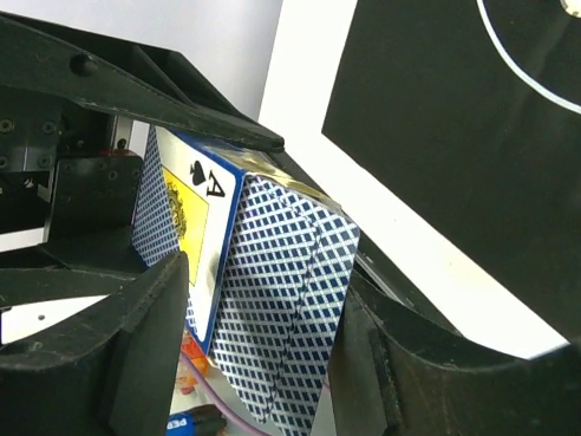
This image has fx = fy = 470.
Estimate how far from the lens point (130,186) is. Tell me briefly.
Answer: Looking through the camera, point (130,186) is about 228 millimetres away.
Estimate depth: point (482,268). Answer in a sentence.
Answer: Relative to the camera, point (482,268) sits at a depth of 363 millimetres.
please estimate depth for point (364,122)
Tell me briefly.
Answer: The image puts point (364,122) at a depth of 476 millimetres.
Let me check the distance from point (134,144) to point (105,330). Answer in a sentence.
Answer: A straight line from point (134,144) to point (105,330) would be 630 millimetres long.
Is it more than 600 millimetres from the camera to point (517,46)?
Answer: no
